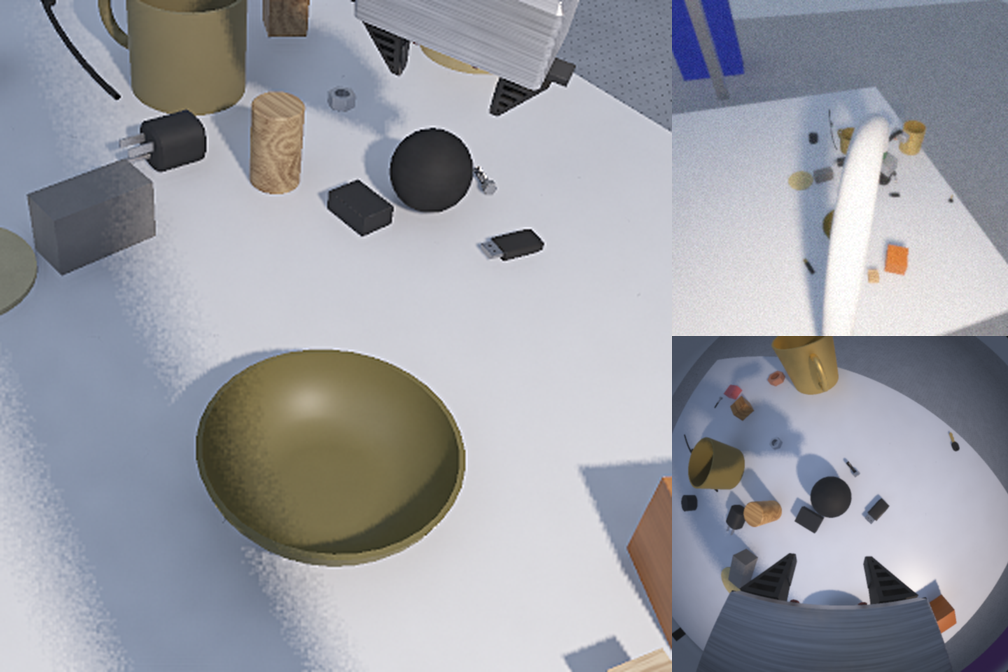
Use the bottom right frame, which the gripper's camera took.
* **required lateral move for the bolt at [853, 470]:** Right
* **left-right and up-down from the gripper's centerline to the cylinder at [761, 512]:** Left by 0.093 m, up by 0.002 m
* **the nut at [773, 442] L/R of the jaws:** Left
* **lateral correction for the block at [809, 519]:** Left
* **Wrist camera up/down from the gripper axis toward the bolt at [853, 470]:** Up
